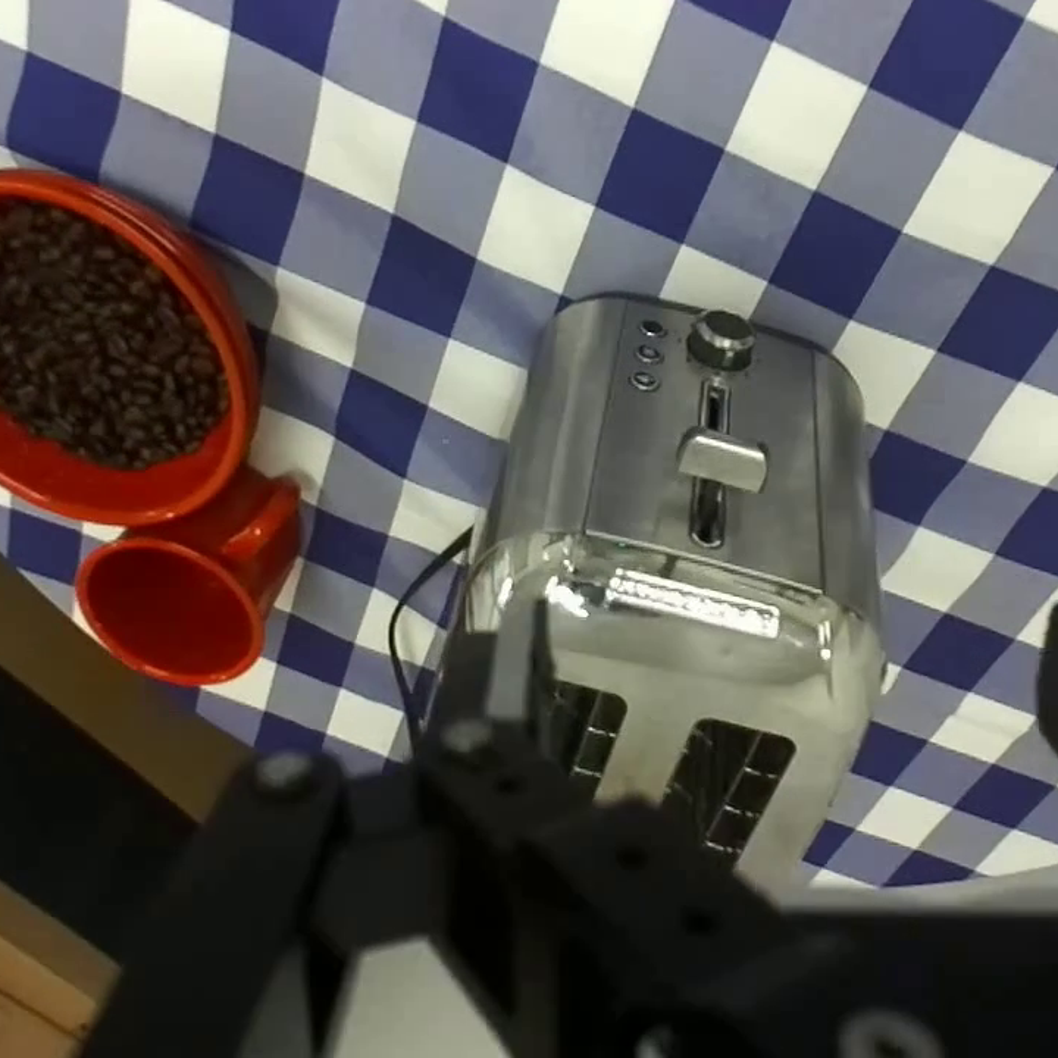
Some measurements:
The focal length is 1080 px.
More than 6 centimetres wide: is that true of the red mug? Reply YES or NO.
YES
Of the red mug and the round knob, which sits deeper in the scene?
The red mug
